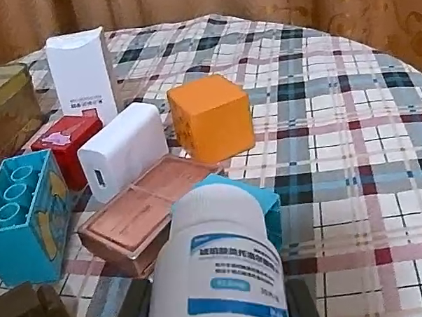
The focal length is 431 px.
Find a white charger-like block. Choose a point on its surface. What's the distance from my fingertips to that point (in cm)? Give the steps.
Where the fingertips would meet: pixel (218, 298), depth ≈ 12.9 cm
White charger-like block: pixel (123, 149), depth ≈ 23.0 cm
Forward = object depth - fingertip depth = 23.0 - 12.9 = 10.1 cm
Right of the fingertips ≈ -5.1 cm
Down from the fingertips ≈ -5.3 cm
Total distance = √(forward² + right² + down²) = √(10.1² + (-5.1)² + (-5.3)²) = 12.5 cm
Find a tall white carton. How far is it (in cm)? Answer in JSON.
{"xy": [81, 76], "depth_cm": 27.5}
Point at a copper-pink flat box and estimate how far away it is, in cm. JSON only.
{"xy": [133, 220], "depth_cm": 20.6}
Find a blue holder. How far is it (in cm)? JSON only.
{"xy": [22, 216], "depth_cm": 19.1}
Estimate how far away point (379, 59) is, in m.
0.324
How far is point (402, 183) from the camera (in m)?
0.210
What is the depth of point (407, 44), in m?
0.558
